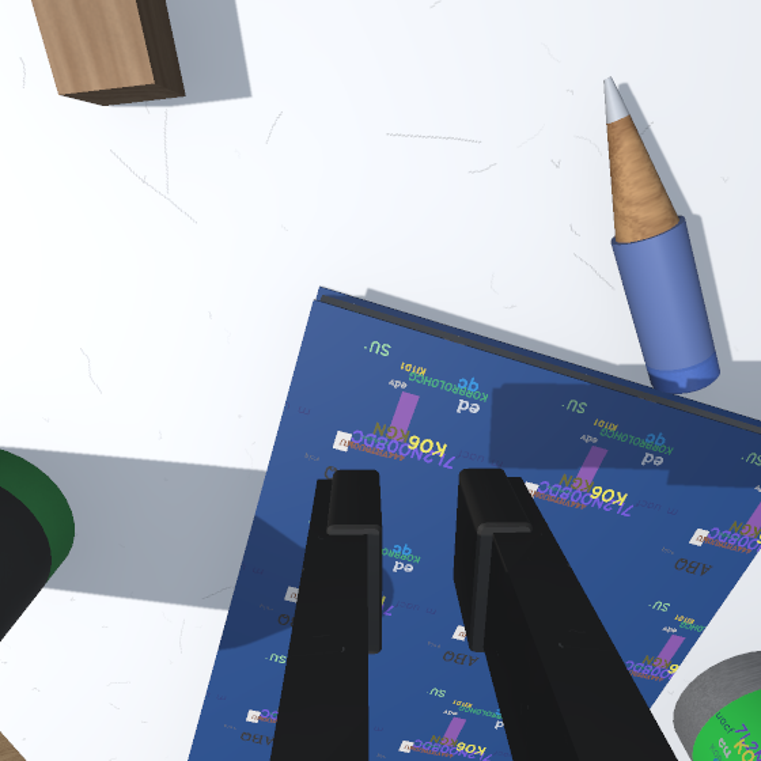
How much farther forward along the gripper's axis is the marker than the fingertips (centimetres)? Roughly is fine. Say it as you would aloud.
Five centimetres.

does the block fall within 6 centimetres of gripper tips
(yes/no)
No.

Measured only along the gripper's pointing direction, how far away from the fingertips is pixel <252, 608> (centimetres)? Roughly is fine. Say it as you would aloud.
Five centimetres.

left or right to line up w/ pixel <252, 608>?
Left.

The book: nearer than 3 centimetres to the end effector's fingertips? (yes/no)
No.

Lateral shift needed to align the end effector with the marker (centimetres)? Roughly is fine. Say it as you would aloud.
Right by seven centimetres.

